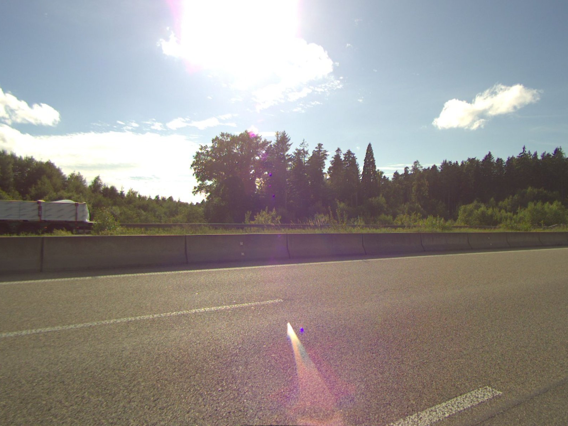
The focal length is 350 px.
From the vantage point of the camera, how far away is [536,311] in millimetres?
5668

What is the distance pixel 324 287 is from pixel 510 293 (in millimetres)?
3614

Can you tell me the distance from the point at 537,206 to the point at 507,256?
228ft

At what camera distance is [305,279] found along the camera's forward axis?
25.7 ft

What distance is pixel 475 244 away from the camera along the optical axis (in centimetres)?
1771

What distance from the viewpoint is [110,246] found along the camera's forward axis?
30.0 ft

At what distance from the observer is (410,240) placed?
50.6 feet

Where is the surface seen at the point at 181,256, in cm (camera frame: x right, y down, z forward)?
(-296, 121, 997)

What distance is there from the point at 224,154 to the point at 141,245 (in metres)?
64.4

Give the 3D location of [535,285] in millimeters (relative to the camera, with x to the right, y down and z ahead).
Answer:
(5652, 1559, 7978)

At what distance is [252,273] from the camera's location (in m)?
8.32

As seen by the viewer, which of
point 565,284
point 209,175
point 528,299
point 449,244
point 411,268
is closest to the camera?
point 528,299

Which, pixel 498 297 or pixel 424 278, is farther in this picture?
pixel 424 278

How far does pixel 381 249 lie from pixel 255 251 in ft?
18.6

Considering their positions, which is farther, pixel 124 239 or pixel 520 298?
pixel 124 239

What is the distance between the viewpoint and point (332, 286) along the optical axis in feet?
23.6

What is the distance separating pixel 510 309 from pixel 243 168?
228 feet

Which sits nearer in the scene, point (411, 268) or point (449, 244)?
point (411, 268)

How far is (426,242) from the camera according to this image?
1586 centimetres

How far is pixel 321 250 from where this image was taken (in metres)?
12.7

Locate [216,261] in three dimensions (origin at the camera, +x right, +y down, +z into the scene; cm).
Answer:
(-201, 137, 1028)

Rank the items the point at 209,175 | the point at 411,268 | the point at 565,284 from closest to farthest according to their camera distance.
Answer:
the point at 565,284, the point at 411,268, the point at 209,175

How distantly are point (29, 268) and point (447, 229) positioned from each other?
16.4 m
